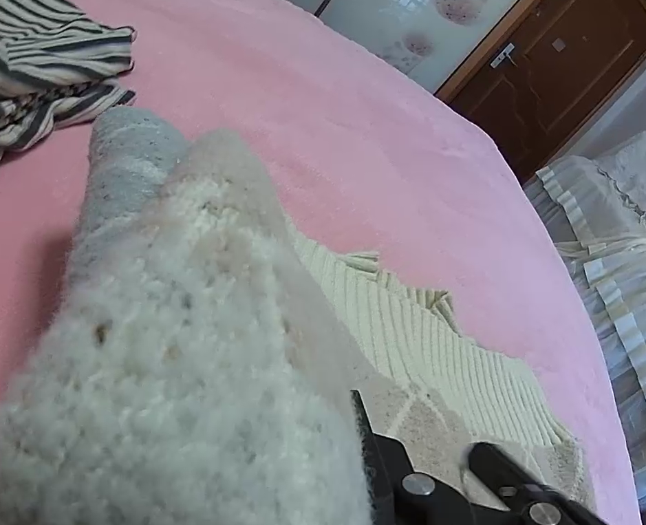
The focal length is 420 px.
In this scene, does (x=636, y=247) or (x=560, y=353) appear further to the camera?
(x=636, y=247)

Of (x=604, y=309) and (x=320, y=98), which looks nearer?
(x=320, y=98)

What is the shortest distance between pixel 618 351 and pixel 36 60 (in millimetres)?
1444

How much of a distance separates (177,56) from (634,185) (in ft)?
6.001

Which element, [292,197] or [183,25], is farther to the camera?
[183,25]

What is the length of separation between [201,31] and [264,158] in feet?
1.095

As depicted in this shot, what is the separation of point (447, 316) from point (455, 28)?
75.80 inches

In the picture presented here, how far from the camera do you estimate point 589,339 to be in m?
0.659

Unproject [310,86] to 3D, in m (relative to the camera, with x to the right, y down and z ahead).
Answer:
(-0.015, -0.278, 0.631)

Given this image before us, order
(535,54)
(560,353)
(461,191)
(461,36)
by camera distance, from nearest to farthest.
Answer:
(560,353)
(461,191)
(461,36)
(535,54)

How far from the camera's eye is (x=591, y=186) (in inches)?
60.36

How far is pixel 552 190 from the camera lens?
171.2cm

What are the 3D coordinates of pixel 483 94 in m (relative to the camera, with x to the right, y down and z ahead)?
(1.074, -1.119, 2.524)

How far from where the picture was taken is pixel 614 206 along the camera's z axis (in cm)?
138.4

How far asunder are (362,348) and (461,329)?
5.00 inches

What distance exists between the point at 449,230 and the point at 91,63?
44.9cm

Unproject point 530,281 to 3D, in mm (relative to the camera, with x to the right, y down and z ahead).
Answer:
(336, 24, 629)

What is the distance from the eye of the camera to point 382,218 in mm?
441

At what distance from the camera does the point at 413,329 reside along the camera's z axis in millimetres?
313

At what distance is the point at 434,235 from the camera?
495mm

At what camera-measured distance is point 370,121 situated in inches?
26.58

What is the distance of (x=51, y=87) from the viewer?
0.739 ft

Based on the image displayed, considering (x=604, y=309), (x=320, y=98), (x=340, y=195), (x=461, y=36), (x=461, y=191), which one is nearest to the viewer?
(x=340, y=195)
